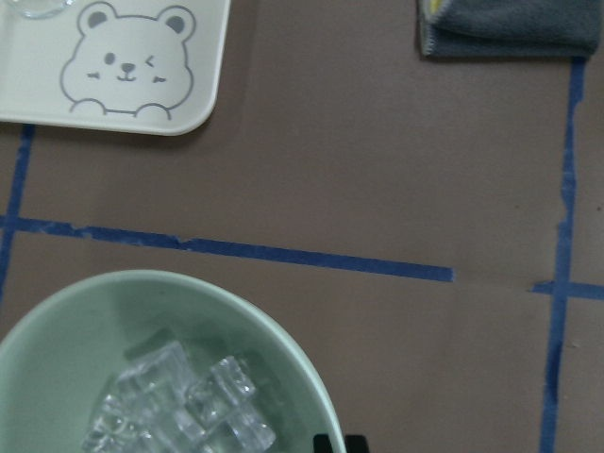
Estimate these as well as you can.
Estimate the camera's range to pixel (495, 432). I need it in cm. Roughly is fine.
It's about 29 centimetres away.

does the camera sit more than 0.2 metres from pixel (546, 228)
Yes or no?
yes

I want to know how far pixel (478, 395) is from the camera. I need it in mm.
294 millimetres or so.

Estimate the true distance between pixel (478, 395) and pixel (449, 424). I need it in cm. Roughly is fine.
That's roughly 3 centimetres.

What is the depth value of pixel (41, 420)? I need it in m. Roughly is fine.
About 0.20 metres from the camera.

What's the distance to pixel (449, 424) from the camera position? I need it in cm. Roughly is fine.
Approximately 29 centimetres.

